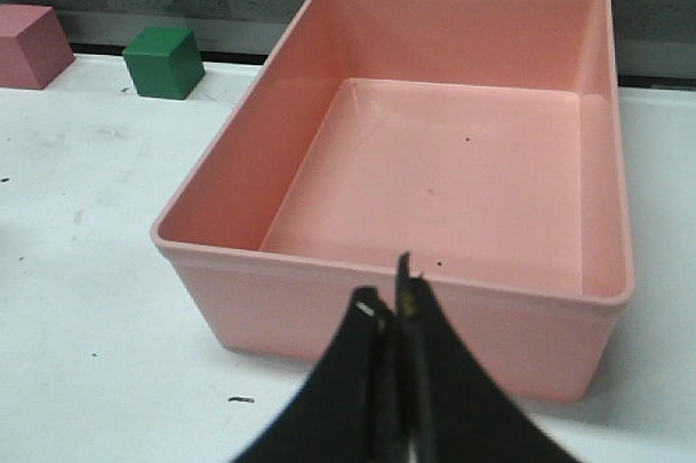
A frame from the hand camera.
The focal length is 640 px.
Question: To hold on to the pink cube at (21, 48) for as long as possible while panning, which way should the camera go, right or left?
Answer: left

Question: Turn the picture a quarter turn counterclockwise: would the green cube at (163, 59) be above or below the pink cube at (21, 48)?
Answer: above

